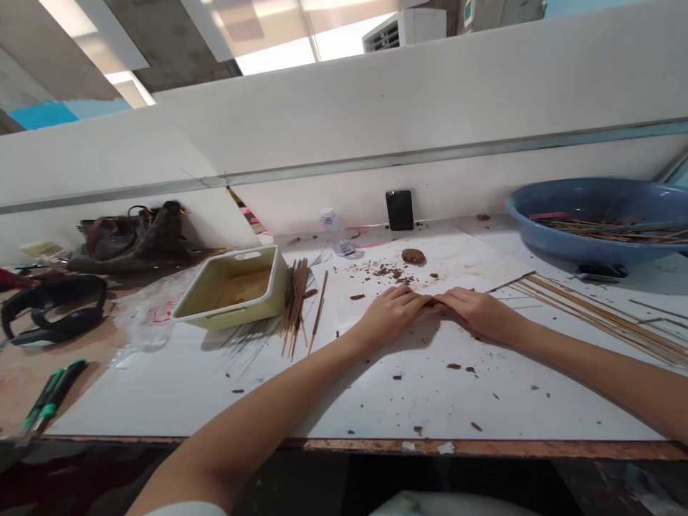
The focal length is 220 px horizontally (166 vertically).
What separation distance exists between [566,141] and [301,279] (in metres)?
0.775

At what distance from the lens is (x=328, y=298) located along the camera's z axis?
1.720 feet

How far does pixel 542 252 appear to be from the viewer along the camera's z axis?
18.99 inches

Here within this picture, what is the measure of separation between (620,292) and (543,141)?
0.468 m

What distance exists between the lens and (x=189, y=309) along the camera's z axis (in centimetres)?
59.0

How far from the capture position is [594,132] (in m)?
0.414

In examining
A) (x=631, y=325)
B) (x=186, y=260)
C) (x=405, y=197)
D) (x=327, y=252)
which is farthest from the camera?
(x=186, y=260)

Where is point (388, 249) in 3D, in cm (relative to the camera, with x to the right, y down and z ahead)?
(13.5, -3.4, 63.7)

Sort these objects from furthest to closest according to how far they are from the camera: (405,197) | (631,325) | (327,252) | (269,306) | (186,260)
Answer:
(186,260), (327,252), (405,197), (269,306), (631,325)

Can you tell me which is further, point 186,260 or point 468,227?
point 186,260

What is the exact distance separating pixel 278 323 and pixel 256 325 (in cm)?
5.2

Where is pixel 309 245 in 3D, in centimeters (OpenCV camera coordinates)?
(-11.1, -5.9, 79.1)

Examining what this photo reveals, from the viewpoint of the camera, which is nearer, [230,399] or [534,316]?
[534,316]

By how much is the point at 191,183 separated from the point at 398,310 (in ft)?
2.434

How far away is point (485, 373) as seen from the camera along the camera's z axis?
0.999 ft

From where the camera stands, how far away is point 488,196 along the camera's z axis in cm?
63.5

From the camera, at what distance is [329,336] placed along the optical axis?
440mm

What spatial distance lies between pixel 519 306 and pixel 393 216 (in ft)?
1.524

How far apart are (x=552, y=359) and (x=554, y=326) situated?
4.09 inches

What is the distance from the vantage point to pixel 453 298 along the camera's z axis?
1.155 ft

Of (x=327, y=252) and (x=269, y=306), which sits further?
(x=327, y=252)

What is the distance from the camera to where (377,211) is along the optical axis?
2.366ft

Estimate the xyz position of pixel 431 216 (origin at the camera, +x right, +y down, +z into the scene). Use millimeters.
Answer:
(306, -190, 726)
